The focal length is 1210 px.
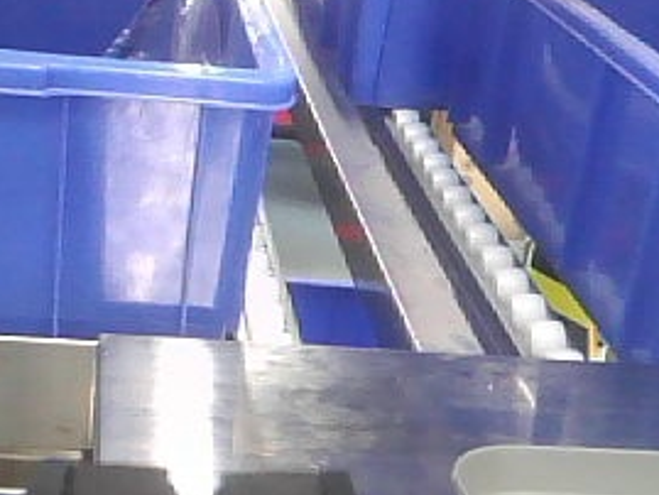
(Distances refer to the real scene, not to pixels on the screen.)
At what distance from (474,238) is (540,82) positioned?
11.4 centimetres

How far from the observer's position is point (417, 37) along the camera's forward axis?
105.3 centimetres

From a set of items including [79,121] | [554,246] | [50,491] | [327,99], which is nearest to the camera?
[50,491]

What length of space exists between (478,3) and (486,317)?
0.317 metres

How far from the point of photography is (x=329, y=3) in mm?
1145

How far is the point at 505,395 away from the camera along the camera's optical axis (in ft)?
1.894

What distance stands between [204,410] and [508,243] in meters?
0.391

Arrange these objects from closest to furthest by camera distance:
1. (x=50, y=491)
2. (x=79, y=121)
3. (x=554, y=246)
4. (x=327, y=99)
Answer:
1. (x=50, y=491)
2. (x=79, y=121)
3. (x=554, y=246)
4. (x=327, y=99)

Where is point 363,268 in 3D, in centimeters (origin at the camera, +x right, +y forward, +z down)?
(2.1, 75.2, 1.3)

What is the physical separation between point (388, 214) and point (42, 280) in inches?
10.97

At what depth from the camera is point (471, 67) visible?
39.63 inches

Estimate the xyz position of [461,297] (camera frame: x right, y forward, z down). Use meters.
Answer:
(0.084, 0.800, 0.032)

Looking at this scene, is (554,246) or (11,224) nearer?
(11,224)

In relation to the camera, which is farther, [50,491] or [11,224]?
[11,224]

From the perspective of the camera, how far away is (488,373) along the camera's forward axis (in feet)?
1.969

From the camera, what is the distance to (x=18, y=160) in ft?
1.837

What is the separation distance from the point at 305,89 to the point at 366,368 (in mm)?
489

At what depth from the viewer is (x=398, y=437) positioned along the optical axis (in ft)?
1.692

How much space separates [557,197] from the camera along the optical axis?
0.803m

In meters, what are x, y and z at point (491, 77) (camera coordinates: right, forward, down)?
(0.121, 0.954, -0.130)

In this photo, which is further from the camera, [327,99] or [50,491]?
[327,99]

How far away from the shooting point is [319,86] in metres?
1.046

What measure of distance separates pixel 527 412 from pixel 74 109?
0.811 ft
